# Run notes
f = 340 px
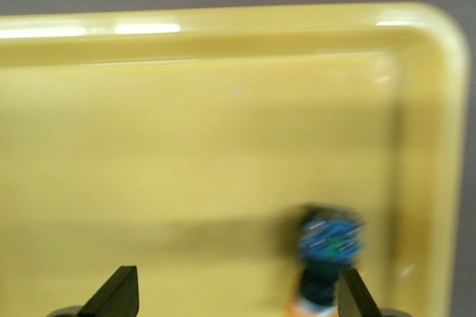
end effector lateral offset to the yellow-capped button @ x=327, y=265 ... right by 51 mm
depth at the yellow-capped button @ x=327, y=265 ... 217 mm
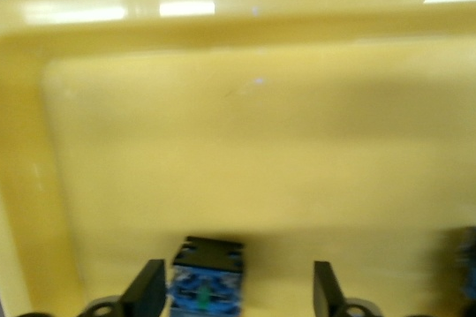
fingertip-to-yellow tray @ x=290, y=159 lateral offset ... right by 24 mm
